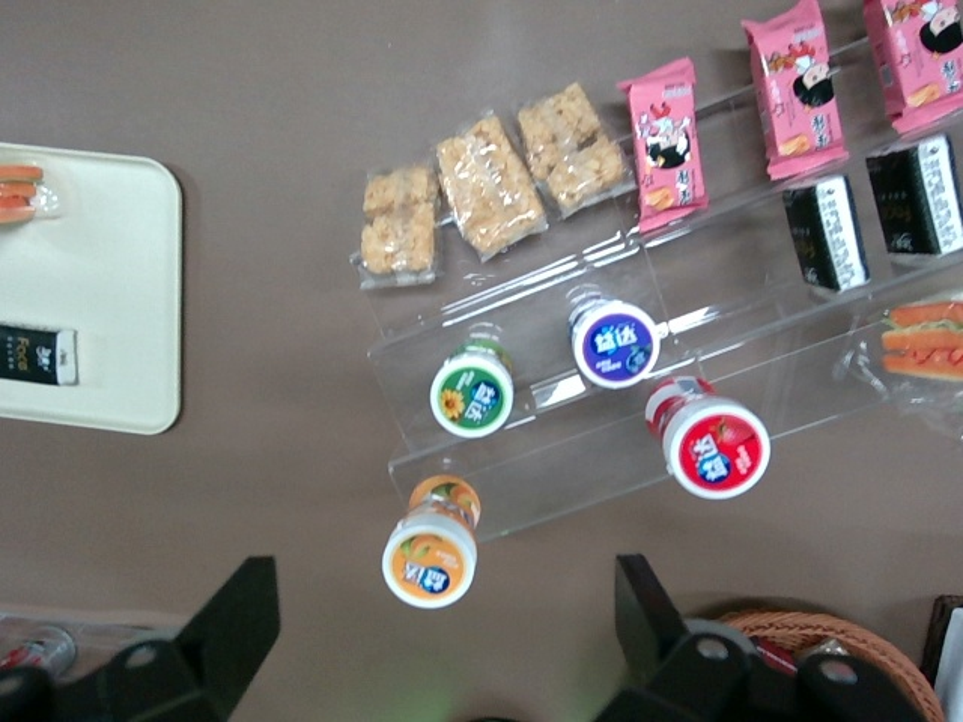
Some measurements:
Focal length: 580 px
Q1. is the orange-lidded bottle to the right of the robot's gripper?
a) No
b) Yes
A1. a)

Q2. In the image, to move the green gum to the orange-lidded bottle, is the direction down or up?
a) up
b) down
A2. b)

